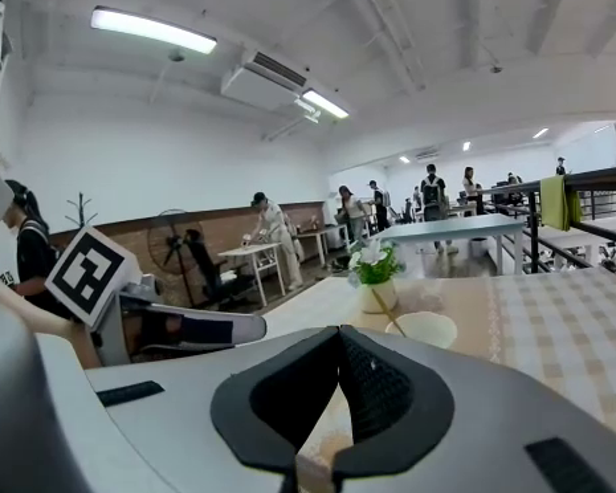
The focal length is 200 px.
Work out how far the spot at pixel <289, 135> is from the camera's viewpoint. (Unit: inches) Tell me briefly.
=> The spot at pixel <289, 135> appears at a camera distance of 163.2 inches.
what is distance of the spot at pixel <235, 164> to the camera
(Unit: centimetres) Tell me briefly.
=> In this image, the depth of the spot at pixel <235, 164> is roughly 333.4 centimetres.
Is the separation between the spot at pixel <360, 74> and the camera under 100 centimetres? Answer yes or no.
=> No
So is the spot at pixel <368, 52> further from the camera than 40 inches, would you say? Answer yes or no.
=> Yes
